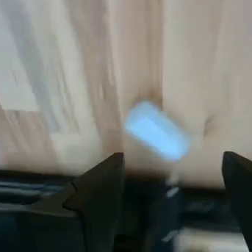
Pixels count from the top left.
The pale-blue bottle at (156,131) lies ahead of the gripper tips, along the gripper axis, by 12 centimeters.
